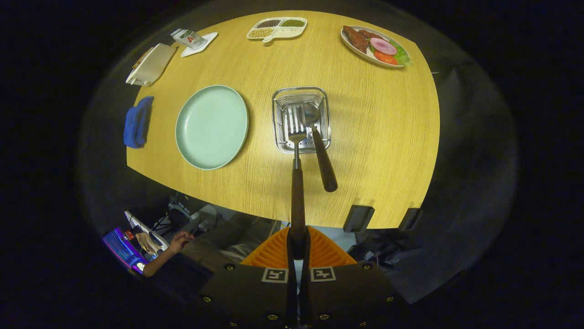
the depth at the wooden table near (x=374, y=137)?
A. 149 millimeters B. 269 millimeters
B. 269 millimeters
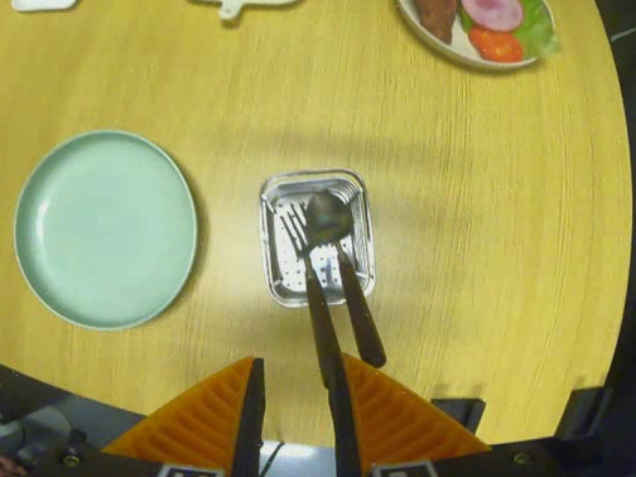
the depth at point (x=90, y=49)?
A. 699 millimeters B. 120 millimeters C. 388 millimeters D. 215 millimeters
C. 388 millimeters
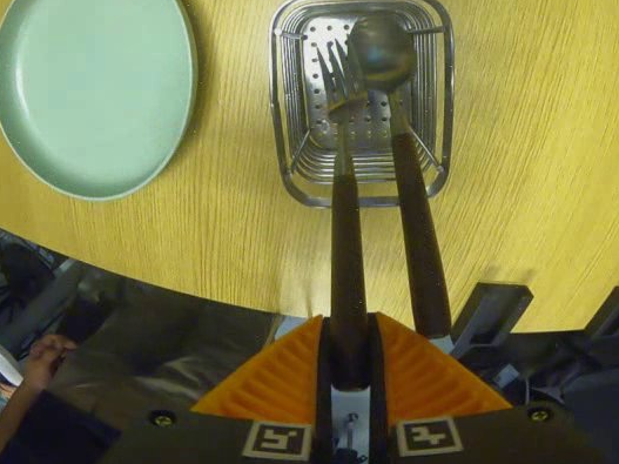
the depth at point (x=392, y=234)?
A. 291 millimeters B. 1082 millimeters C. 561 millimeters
A. 291 millimeters
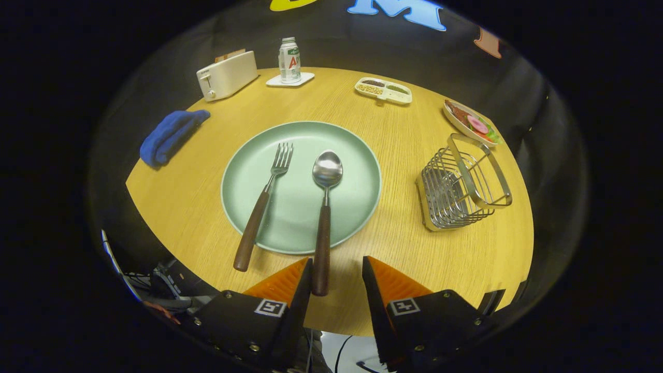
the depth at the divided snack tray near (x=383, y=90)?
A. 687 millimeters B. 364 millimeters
B. 364 millimeters
